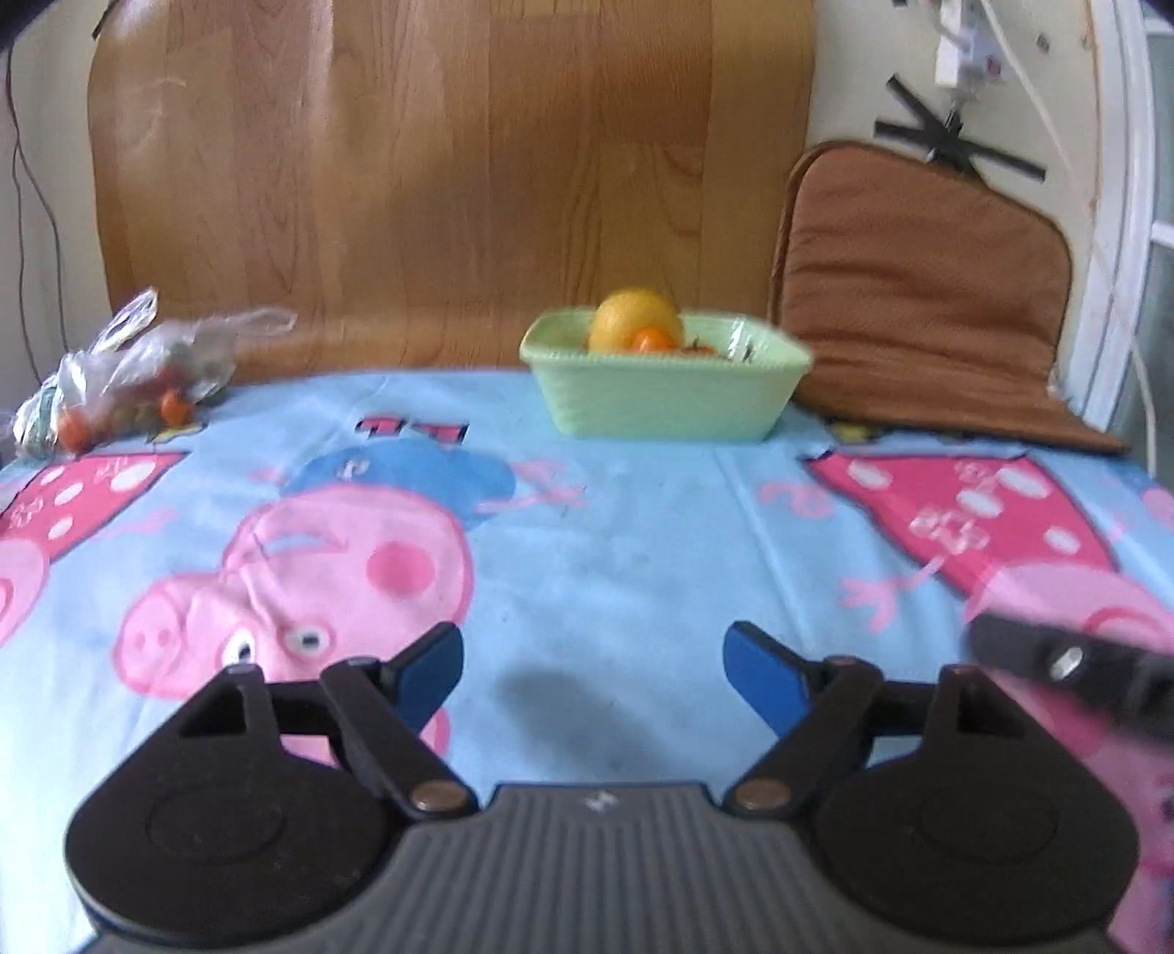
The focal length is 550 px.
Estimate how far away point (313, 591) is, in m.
0.191
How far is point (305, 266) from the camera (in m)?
0.426
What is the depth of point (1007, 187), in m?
0.371
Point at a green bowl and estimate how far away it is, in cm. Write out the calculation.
Pixel: (664, 396)
Edge pixels: (533, 370), (800, 379)
Size in the image = √((800 − 533)² + (379 − 370)²) = 267 px
Physical size ≈ 14.8 cm
Distance from the camera = focal length × physical size ÷ size in the image = 550 × 14.8 ÷ 267 = 30.5 cm
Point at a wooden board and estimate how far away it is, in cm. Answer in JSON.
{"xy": [456, 161], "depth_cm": 37.7}
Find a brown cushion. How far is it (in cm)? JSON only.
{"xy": [916, 293], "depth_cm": 42.2}
